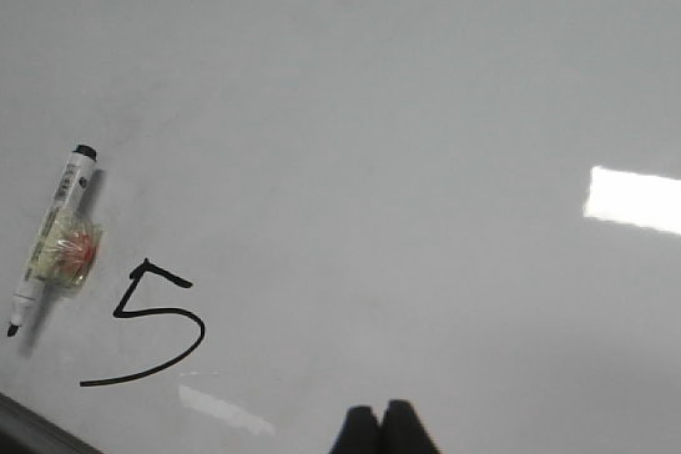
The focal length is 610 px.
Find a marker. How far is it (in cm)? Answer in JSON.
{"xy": [79, 169], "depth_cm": 40.6}
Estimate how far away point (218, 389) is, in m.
0.345
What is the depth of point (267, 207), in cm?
36.6
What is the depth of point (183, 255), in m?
0.379
